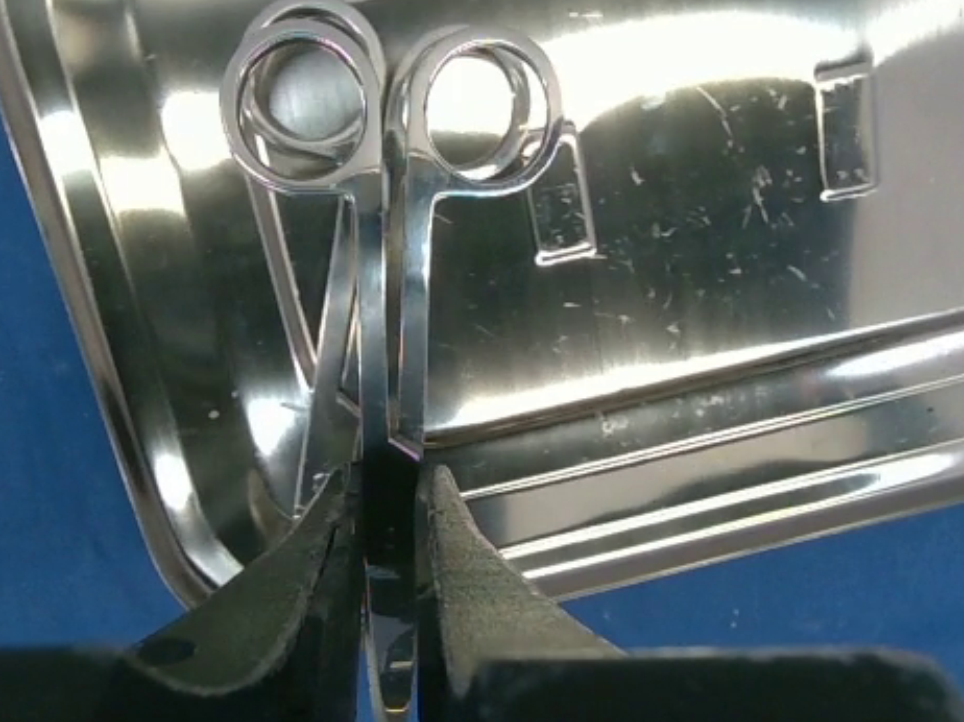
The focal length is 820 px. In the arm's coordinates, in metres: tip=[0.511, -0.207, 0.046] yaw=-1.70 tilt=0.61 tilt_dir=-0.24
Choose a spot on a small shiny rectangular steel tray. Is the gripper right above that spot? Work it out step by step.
Small shiny rectangular steel tray: pixel (787, 307)
Going straight down, the gripper lands at: (396, 474)
Error right in the image ≈ 0.081 m
Error up in the image ≈ 0.027 m
Image right, in the arm's axes = (cos(yaw), sin(yaw)) = (cos(-1.70), sin(-1.70)) = (-0.129, -0.992)
Image up, in the arm's axes = (-sin(yaw), cos(yaw)) = (0.992, -0.129)
Move = error right · image right + error up · image up = 0.081 · (-0.129, -0.992) + 0.027 · (0.992, -0.129) = (0.016, -0.084) m
Goal = tip + move = (0.511, -0.207) + (0.016, -0.084) = (0.527, -0.291) m
Distance to move = √(0.016² + (-0.084)²) = 0.086 m
Lined up (within 0.02 m)? 0.086 ≥ 0.02, so no
